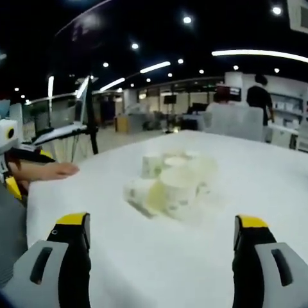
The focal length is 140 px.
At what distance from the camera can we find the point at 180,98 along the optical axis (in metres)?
5.293

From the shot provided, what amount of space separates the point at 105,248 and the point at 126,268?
0.053 meters

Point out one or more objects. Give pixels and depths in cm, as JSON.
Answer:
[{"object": "person", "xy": [261, 96], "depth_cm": 142.5}]

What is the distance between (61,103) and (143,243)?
6.772 meters

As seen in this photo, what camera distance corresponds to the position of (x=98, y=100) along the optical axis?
523.1 cm

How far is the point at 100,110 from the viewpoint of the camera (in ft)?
17.651

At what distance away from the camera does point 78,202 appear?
0.291m

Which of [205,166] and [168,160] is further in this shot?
[168,160]

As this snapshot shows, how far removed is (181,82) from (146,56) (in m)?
2.119

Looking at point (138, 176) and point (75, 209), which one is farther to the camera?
point (138, 176)

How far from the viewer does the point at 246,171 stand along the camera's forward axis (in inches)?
15.33

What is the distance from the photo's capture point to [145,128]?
18.451 ft

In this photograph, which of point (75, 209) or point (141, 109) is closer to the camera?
point (75, 209)

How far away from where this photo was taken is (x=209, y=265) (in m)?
0.133

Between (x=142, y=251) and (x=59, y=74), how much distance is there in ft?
17.709

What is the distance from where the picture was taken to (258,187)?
0.292 m

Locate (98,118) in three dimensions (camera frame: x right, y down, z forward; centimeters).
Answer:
(-247.5, -153.6, 547.1)

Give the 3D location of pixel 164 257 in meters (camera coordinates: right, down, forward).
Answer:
(0.014, 0.155, 0.159)
